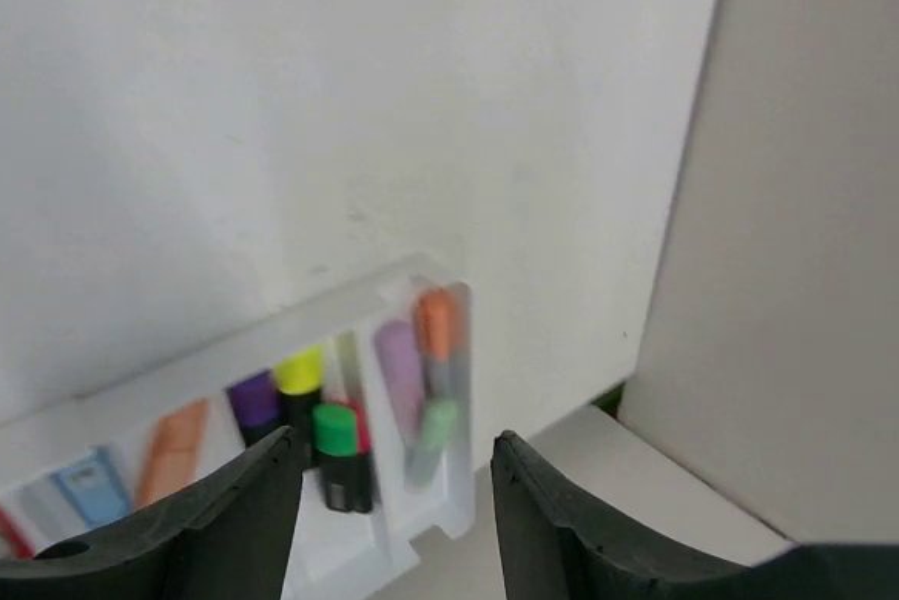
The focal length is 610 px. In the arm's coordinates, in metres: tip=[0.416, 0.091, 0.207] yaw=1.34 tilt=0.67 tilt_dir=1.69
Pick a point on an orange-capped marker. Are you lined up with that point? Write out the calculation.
Orange-capped marker: at (438, 321)
Going straight down, the gripper lands at: (156, 197)
Gap right in the image ≈ 0.143 m
Gap up in the image ≈ -0.111 m
Image right, in the arm's axes = (cos(yaw), sin(yaw)) = (cos(1.34), sin(1.34)) = (0.229, 0.973)
Image up, in the arm's axes = (-sin(yaw), cos(yaw)) = (-0.973, 0.229)
Move = gap right × image right + gap up × image up = 0.143 × (0.229, 0.973) + (-0.111) × (-0.973, 0.229) = (0.141, 0.114) m
New position = tip + move = (0.416, 0.091) + (0.141, 0.114) = (0.557, 0.205) m
Distance to move = √(0.141² + 0.114²) = 0.181 m
Lined up (within 0.02 m)? 0.181 ≥ 0.02, so no
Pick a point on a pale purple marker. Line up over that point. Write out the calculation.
Pale purple marker: at (397, 346)
Going straight down, the gripper lands at: (156, 197)
Gap right in the image ≈ 0.115 m
Gap up in the image ≈ -0.122 m
Image right, in the arm's axes = (cos(yaw), sin(yaw)) = (cos(1.34), sin(1.34)) = (0.229, 0.973)
Image up, in the arm's axes = (-sin(yaw), cos(yaw)) = (-0.973, 0.229)
Move = gap right × image right + gap up × image up = 0.115 × (0.229, 0.973) + (-0.122) × (-0.973, 0.229) = (0.145, 0.084) m
New position = tip + move = (0.416, 0.091) + (0.145, 0.084) = (0.561, 0.175) m
Distance to move = √(0.145² + 0.084²) = 0.168 m
Lined up before the move (within 0.02 m)? 0.168 ≥ 0.02, so no
